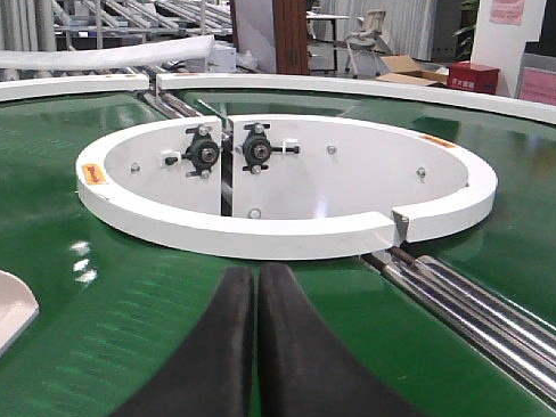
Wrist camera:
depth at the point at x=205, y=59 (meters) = 1.982
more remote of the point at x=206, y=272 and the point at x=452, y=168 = point at x=452, y=168
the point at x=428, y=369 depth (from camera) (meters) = 0.486
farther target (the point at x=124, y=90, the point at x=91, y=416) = point at x=124, y=90
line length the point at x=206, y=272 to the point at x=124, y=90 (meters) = 1.038
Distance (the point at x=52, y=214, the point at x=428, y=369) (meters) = 0.495
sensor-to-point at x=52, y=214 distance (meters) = 0.724
